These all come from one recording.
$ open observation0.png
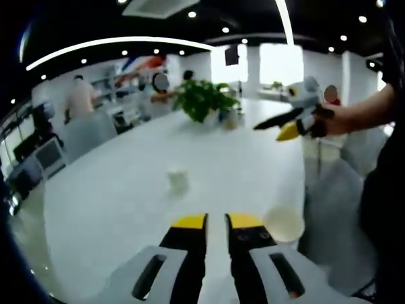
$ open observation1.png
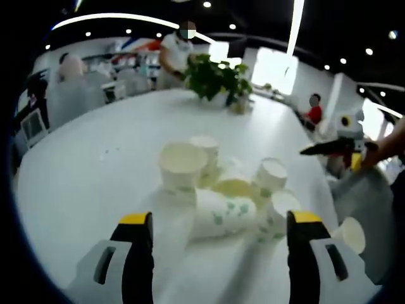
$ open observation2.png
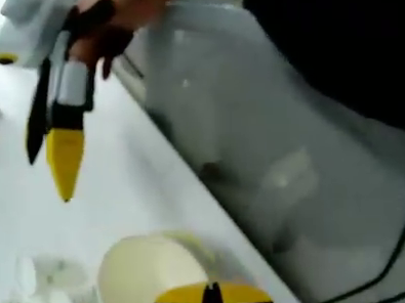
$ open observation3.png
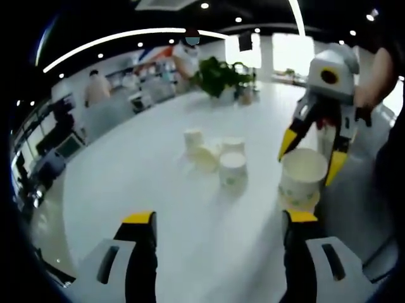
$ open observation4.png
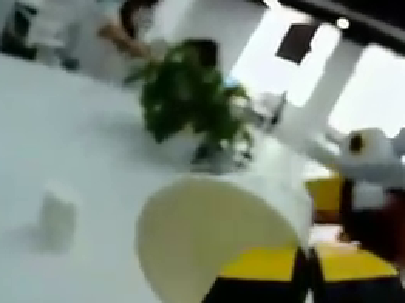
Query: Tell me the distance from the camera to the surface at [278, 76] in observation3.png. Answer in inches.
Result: 114.9 inches
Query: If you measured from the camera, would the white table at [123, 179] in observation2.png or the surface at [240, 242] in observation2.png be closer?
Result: the surface at [240, 242] in observation2.png
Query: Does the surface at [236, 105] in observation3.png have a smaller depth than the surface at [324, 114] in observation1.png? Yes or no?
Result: yes
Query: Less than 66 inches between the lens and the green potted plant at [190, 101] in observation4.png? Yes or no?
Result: yes
